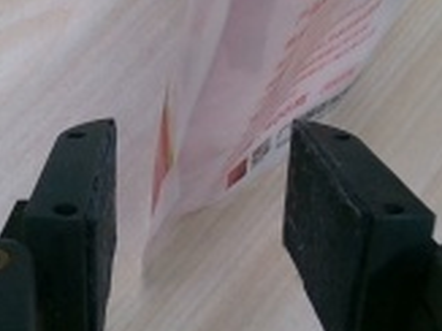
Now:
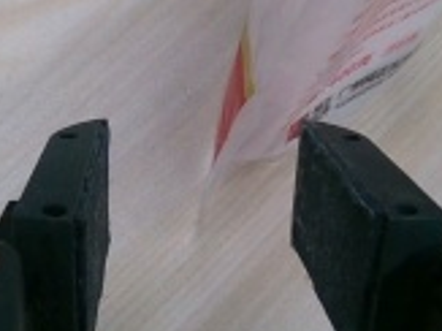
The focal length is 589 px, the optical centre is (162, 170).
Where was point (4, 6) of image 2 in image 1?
out of view
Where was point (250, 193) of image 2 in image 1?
[198, 239]
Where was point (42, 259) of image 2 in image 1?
on the gripper
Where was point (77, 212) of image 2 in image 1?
on the gripper
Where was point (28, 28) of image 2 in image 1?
out of view
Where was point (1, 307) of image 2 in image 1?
on the gripper
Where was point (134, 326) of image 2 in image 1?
out of view
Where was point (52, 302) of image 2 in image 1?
on the gripper
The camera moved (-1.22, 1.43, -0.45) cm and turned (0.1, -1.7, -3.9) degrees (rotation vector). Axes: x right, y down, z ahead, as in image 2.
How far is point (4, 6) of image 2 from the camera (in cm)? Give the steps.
Same point in image 1: out of view, so can't triangulate
Depth by eye ≈ 19.7 cm
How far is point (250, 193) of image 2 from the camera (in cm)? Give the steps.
Same point in image 1: (198, 239)
Lens distortion: small
Corrected for the turn = (198, 239) rotated by (-0.1, 1.7, 3.9) degrees = (211, 243)
Disparity in y = 243 − 193 = 50 px
Pixels from centre = 243 − 170 = 73 px
Depth = (focal length × move down − pixels from centre × move ahead) / disparity = (589 × 1.43 − 73 × (-0.45)) / 50 = (842.27 − (-32.85)) / 50 = 875.12 / 50 = 17.5 cm
